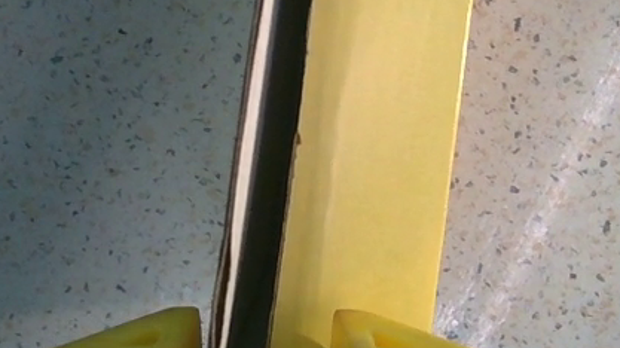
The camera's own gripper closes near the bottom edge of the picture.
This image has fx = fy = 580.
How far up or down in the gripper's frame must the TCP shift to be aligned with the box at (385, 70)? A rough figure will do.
It's 39 mm up in the gripper's frame.

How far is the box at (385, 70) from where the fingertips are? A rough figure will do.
About 47 mm straight-line.

